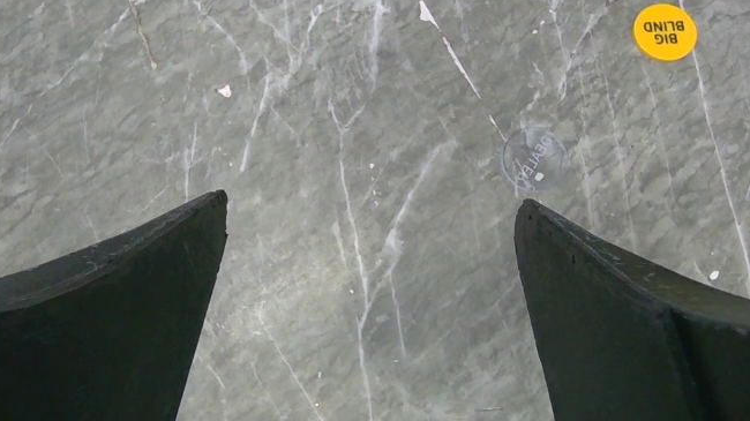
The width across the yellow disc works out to 5.0 cm.
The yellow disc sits 40.1 cm from the camera.
